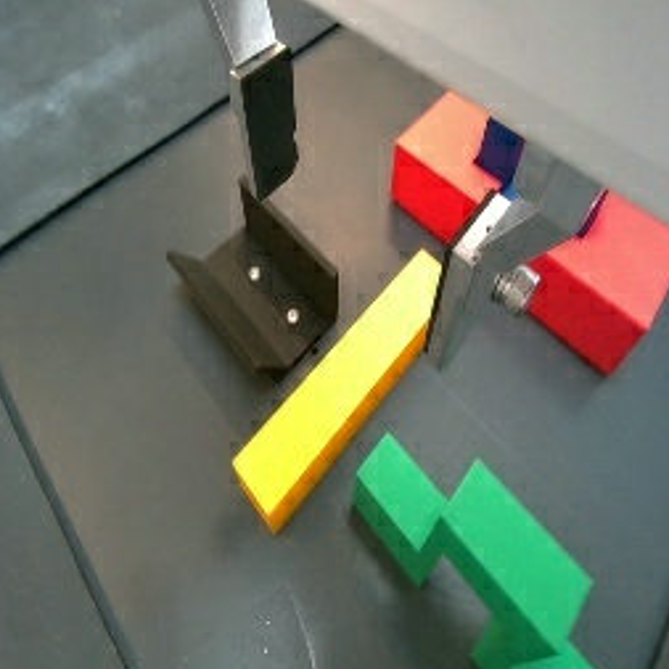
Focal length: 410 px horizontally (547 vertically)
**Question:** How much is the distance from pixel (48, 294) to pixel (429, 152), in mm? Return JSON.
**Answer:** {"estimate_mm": 362}

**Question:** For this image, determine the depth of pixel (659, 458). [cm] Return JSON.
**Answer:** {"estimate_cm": 31.0}

